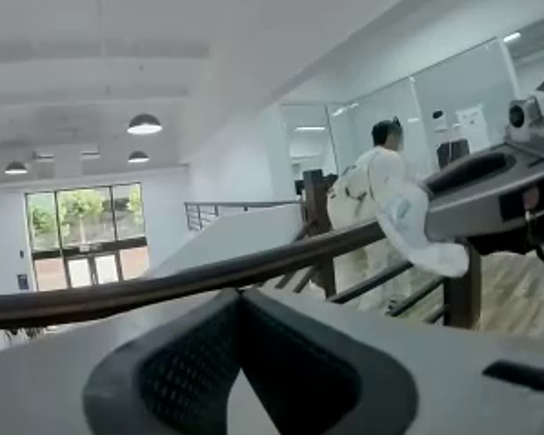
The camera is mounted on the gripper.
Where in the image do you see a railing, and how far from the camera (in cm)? (11,304), 48 cm
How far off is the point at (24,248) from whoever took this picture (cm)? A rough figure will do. Approximately 577 cm.
